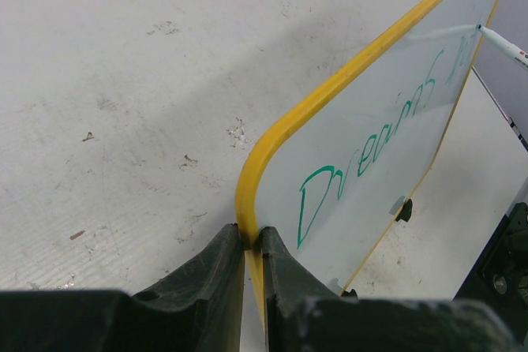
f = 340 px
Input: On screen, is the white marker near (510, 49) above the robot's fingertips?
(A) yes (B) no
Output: (A) yes
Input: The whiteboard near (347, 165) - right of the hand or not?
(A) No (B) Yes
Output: (B) Yes
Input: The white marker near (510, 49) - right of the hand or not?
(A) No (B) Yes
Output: (B) Yes
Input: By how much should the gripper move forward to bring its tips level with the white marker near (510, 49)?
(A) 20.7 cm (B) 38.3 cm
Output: (A) 20.7 cm
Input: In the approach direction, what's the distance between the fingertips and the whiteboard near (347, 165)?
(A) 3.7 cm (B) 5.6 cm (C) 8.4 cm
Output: (B) 5.6 cm
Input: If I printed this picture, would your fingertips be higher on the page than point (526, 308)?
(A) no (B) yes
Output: (B) yes
